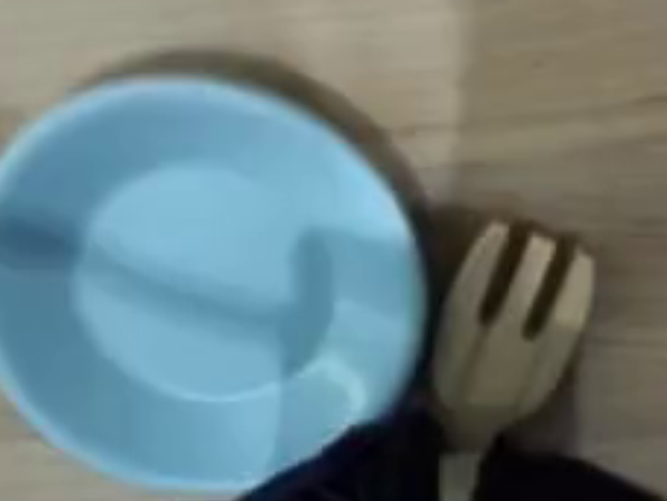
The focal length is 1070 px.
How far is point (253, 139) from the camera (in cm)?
17.6
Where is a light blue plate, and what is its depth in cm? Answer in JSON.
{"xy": [191, 276], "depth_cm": 19.1}
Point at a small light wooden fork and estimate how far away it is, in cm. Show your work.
Pixel: (498, 347)
Edges: (472, 445), (545, 228)
Size in the image = sqrt((545 - 472)**2 + (445 - 228)**2) = 229 px
Real size ~ 4.4 cm
Distance from the camera = focal length * real size / size in the image = 1070 * 4.4 / 229 = 20.6 cm
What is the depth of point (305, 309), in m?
0.193
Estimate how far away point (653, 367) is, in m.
0.204
